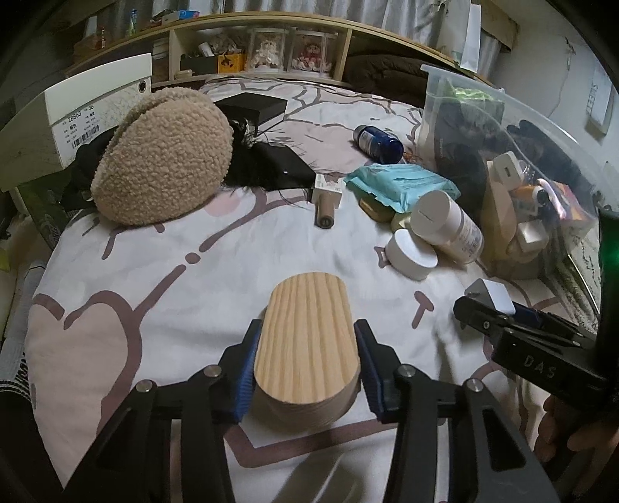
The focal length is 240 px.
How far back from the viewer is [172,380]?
11.1cm

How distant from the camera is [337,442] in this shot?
0.344ft

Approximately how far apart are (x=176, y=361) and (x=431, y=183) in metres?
0.299

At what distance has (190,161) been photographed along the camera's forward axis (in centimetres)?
16.6

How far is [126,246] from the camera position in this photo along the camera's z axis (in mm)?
159

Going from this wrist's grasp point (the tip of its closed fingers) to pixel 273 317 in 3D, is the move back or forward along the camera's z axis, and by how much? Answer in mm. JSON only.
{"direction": "back", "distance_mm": 22}

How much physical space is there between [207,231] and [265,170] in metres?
0.101

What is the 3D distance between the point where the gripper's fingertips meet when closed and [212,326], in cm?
6.1

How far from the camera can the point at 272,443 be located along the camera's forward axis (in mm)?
100

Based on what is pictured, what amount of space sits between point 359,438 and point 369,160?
36.1 cm

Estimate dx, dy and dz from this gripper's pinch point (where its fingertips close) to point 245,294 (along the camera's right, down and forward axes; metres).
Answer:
(-0.043, -0.014, 0.029)

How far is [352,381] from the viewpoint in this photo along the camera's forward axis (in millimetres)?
83

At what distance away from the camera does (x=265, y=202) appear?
231 millimetres

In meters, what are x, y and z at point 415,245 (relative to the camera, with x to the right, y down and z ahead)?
(0.099, -0.017, 0.201)

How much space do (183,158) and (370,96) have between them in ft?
2.232

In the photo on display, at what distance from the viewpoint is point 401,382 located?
0.231 ft

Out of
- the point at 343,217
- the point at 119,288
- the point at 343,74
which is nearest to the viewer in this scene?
the point at 119,288

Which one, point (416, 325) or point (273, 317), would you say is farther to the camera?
point (416, 325)

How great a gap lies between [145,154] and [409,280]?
244 mm

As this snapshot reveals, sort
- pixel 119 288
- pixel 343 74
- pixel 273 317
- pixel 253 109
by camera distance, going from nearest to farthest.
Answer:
pixel 273 317 → pixel 119 288 → pixel 253 109 → pixel 343 74

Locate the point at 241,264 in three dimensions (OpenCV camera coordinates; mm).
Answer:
(-50, 0, 176)

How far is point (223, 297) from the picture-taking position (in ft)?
0.508

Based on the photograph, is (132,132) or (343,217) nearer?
(132,132)

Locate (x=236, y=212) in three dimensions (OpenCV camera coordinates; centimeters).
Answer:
(-6.6, -4.9, 21.4)

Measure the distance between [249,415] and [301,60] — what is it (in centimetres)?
110.1

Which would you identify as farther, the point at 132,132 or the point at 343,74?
the point at 343,74

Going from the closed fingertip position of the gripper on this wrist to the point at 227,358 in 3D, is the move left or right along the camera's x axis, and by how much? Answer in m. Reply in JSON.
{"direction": "left", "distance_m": 0.032}
